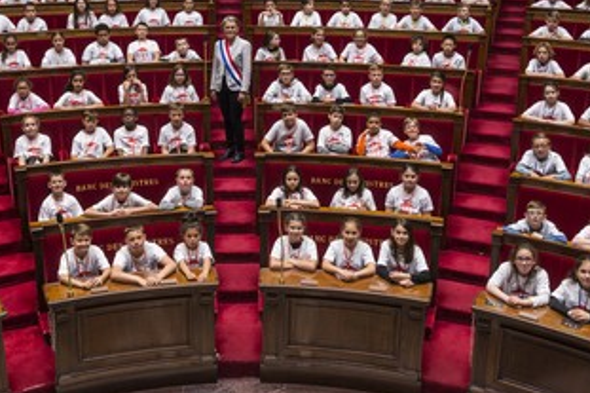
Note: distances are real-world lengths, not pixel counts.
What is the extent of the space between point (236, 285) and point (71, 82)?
207 cm

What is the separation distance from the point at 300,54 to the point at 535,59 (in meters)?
2.00

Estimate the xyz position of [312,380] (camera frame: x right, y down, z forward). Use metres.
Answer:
(0.09, 1.03, 4.84)

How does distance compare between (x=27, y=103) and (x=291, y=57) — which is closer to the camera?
(x=27, y=103)

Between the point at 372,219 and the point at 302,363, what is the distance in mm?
930

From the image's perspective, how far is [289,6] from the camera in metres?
8.19

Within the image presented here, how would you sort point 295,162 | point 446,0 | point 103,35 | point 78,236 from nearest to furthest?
point 78,236, point 295,162, point 103,35, point 446,0

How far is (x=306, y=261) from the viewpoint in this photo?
4819 mm

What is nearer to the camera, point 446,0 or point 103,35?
point 103,35

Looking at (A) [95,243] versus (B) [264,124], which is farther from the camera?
(B) [264,124]

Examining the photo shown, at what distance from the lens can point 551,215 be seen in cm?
537

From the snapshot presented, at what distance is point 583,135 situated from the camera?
19.1 feet

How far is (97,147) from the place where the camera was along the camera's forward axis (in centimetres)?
580

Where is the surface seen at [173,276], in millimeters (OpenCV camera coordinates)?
(-685, 447, 4734)

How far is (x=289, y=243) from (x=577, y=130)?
227 centimetres

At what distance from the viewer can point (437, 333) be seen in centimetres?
520

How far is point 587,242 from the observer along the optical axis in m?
4.89

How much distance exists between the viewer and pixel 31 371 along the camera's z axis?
469cm

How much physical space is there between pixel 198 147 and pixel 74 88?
1.02 metres

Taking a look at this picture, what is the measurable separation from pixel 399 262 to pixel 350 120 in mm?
1741

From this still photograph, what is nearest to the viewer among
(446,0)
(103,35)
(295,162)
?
(295,162)

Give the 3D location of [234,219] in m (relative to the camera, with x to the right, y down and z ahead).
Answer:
(-0.44, 0.16, 6.02)

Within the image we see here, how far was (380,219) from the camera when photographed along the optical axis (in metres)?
5.02
